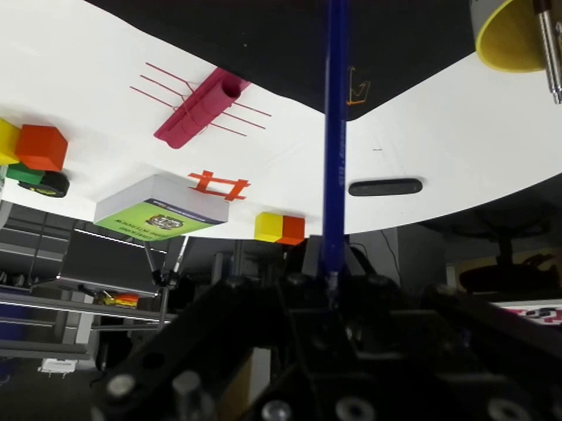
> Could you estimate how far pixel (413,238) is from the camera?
303.4 centimetres
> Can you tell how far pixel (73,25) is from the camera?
40.6 centimetres
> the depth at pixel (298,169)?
68.6 centimetres
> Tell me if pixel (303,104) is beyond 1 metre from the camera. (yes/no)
no
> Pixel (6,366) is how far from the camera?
420.7 centimetres
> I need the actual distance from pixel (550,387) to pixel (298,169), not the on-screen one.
59.2 centimetres
